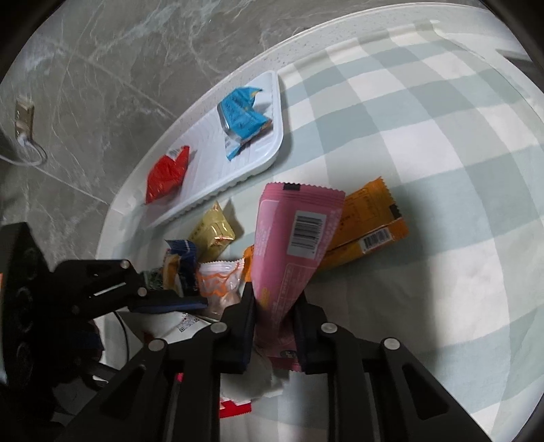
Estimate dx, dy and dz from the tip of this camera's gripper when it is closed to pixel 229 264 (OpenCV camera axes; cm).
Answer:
(-3.7, -1.2, 3.8)

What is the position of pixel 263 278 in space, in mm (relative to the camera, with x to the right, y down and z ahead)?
(-5, 22, 103)

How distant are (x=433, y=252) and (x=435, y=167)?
6.1cm

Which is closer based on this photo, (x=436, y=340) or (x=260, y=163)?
(x=436, y=340)

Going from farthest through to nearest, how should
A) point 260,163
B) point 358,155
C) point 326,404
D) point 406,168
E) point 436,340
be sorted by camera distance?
point 260,163 > point 358,155 > point 406,168 > point 326,404 > point 436,340

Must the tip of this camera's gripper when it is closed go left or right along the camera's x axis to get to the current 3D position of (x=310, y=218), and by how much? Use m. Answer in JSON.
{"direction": "right", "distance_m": 0.018}

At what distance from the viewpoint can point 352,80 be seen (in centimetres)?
18.0

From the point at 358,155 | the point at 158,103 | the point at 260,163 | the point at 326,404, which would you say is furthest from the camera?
the point at 158,103

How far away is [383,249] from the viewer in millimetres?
116

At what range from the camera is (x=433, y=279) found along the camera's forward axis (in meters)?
0.091

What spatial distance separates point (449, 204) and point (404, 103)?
10.7 centimetres

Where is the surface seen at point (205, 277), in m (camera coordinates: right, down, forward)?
(-0.058, 0.036, 0.168)

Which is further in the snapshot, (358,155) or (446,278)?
(358,155)

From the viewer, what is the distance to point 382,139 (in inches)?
5.47

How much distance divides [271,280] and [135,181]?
0.541 meters

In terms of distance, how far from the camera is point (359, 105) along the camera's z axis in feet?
0.535

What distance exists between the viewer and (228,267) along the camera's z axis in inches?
6.49

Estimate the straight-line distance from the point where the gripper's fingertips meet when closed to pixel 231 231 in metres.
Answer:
0.075

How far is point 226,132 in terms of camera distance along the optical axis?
0.220 meters

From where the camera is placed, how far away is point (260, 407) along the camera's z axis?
0.396 feet

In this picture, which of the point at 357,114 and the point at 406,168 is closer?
the point at 406,168

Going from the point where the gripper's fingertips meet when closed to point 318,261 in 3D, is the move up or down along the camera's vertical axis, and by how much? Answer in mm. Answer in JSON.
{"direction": "up", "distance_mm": 23}

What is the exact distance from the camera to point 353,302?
0.116 m

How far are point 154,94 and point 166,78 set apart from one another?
4.3 cm

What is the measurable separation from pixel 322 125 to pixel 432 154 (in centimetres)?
11.0

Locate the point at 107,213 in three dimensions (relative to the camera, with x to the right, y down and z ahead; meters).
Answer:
(-0.570, -0.073, 0.549)

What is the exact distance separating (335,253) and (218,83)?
332 mm
